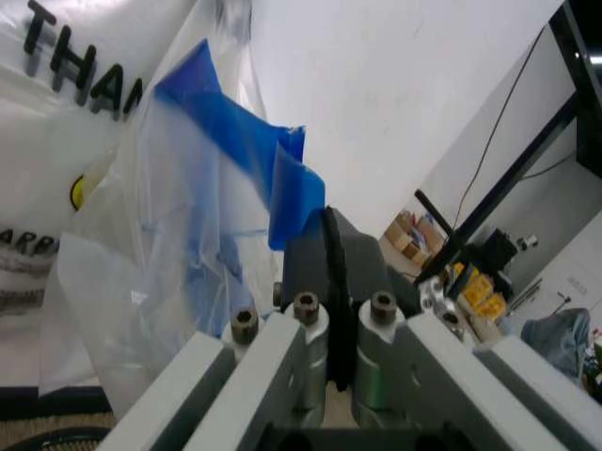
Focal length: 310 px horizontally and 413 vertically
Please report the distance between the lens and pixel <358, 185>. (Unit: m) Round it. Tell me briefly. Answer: The camera sees pixel <358, 185> at a depth of 0.55 m.
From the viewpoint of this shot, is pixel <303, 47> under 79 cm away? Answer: yep
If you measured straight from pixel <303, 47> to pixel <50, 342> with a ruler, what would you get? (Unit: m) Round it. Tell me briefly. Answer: As the crow flies, pixel <303, 47> to pixel <50, 342> is 0.43 m.
